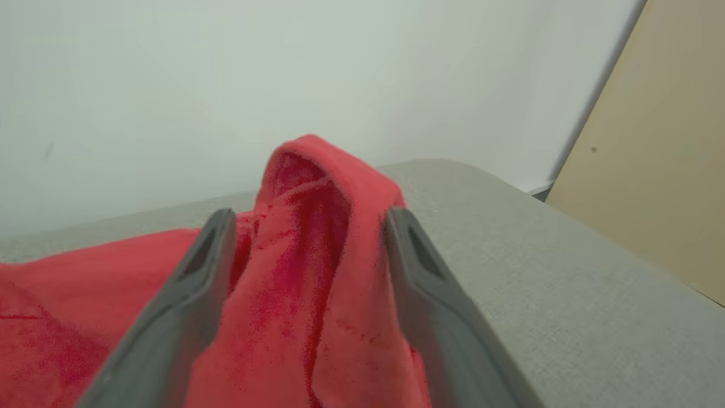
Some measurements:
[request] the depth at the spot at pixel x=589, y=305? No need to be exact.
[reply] Approximately 38cm
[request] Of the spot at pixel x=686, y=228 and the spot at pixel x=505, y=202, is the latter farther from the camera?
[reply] No
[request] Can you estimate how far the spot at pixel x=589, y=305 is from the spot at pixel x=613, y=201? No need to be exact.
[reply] Approximately 95cm
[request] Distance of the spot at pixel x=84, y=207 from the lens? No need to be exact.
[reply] Approximately 41cm
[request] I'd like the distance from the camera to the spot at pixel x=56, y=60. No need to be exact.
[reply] Approximately 34cm
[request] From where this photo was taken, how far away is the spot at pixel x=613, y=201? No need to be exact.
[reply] Approximately 119cm
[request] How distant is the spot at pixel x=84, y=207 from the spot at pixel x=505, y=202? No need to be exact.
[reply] Approximately 48cm
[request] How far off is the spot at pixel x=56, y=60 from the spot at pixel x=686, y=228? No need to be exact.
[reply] Approximately 125cm
